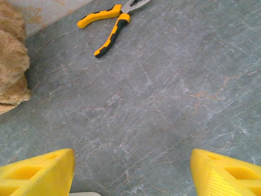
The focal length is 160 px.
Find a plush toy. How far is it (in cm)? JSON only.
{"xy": [12, 73], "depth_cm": 24.0}
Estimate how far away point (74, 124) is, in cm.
30.4
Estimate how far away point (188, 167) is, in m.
0.244
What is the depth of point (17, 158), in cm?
33.0
